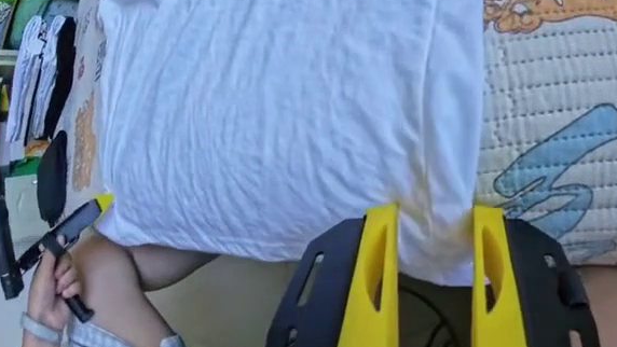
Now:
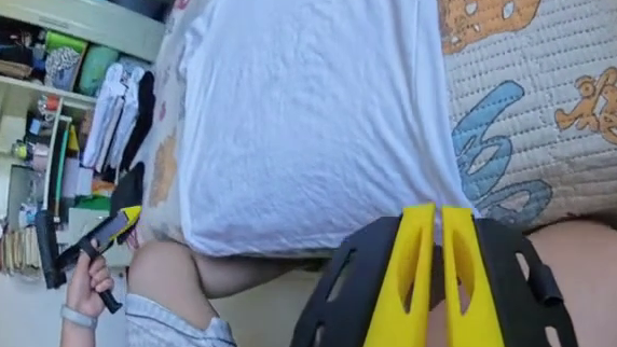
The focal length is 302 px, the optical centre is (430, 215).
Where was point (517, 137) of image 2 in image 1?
[603, 189]
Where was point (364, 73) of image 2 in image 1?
[355, 37]
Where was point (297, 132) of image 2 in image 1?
[244, 120]
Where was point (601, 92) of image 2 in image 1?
out of view
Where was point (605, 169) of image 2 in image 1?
out of view
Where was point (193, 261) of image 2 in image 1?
[130, 258]
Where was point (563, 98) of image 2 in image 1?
out of view
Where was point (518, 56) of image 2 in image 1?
out of view
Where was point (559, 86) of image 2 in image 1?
out of view
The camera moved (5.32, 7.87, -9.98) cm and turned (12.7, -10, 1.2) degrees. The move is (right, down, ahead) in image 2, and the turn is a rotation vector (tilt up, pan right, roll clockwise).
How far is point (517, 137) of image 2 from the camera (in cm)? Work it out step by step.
Same point in image 1: (603, 189)
Lens distortion: too large to triangulate
Estimated depth ≈ 23.5 cm
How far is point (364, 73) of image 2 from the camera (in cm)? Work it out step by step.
Same point in image 1: (355, 37)
Lens distortion: too large to triangulate
Estimated depth ≈ 29.9 cm
